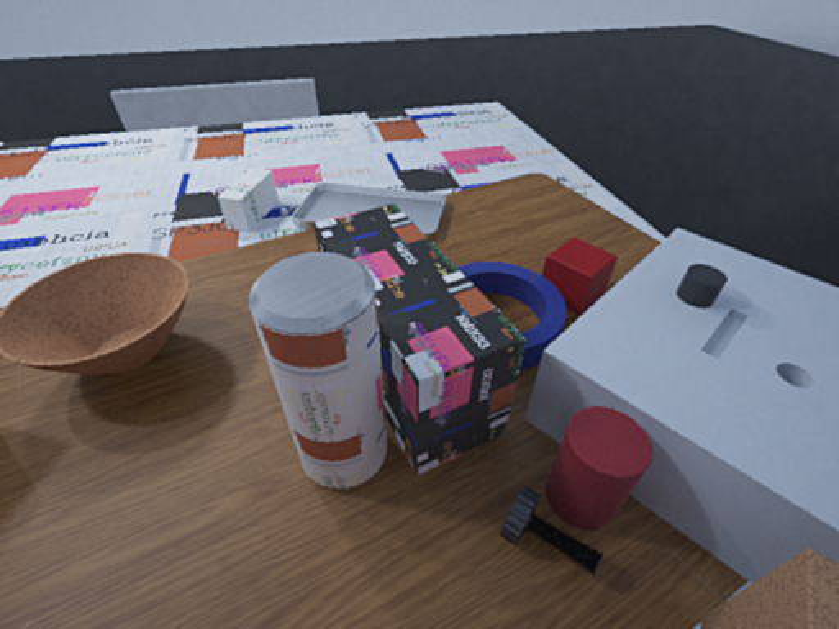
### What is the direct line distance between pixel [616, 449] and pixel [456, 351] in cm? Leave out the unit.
9

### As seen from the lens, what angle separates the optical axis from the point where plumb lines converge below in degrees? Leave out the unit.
48

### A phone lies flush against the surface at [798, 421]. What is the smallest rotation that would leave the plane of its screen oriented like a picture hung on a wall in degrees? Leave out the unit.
90

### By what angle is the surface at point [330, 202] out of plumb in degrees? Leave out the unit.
90

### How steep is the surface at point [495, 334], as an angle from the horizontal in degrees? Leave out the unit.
0

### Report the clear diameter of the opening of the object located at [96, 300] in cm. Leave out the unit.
11

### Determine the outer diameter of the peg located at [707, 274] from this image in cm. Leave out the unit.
2

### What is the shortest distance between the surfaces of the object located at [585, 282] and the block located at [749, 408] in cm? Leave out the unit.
3

